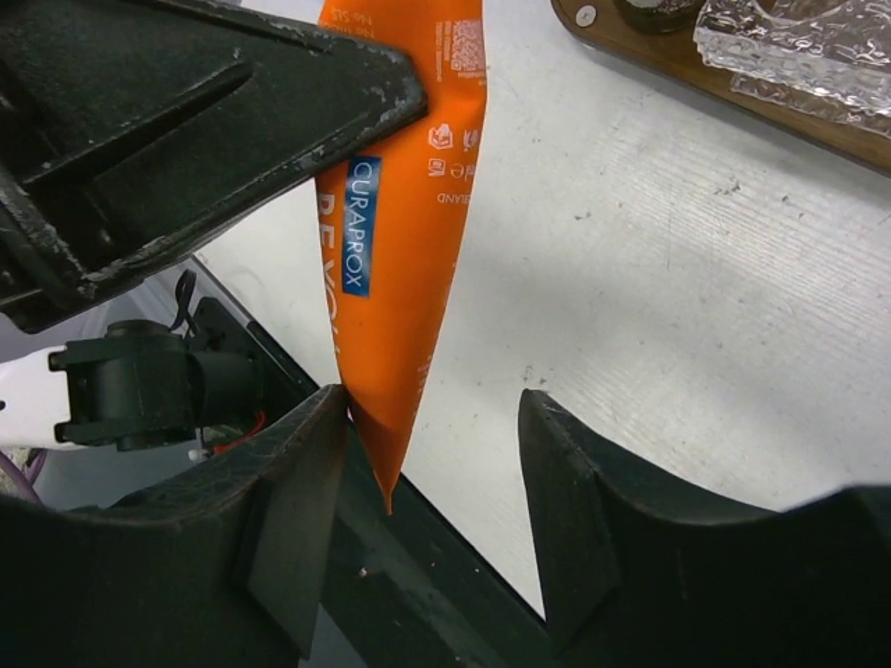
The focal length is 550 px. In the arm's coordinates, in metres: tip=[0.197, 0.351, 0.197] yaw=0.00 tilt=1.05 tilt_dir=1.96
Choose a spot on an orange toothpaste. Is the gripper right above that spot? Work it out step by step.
Orange toothpaste: pixel (394, 205)
Where the gripper would land: (431, 401)
Offset right in the image ≈ 0.010 m, after correcting for the viewing angle (in raw pixels, the point is left of the landing spot)
Offset up in the image ≈ 0.045 m
Image right, in the arm's axes = (cos(yaw), sin(yaw)) = (cos(0.00), sin(0.00)) = (1.000, 0.000)
Image up, in the arm's axes = (-sin(yaw), cos(yaw)) = (0.000, 1.000)
Move = offset right * image right + offset up * image up = 0.010 * (1.000, 0.000) + 0.045 * (0.000, 1.000) = (0.010, 0.045) m
Target = tip + move = (0.197, 0.351) + (0.010, 0.045) = (0.207, 0.396) m
Distance to move = sqrt(0.010^2 + 0.045^2) = 0.046 m
Lined up (within 0.02 m)? 0.046 >= 0.02, so no
